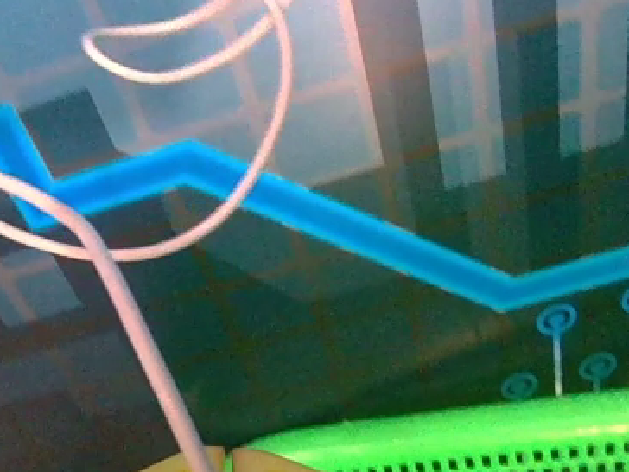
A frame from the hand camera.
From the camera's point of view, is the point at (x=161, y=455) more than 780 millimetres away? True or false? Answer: false
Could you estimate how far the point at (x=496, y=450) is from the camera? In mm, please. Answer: 314 millimetres
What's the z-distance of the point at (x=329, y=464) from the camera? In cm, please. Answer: 32.1 centimetres
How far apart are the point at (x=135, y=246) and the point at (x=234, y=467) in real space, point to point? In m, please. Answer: 0.179 metres
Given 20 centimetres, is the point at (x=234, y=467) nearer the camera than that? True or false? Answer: true
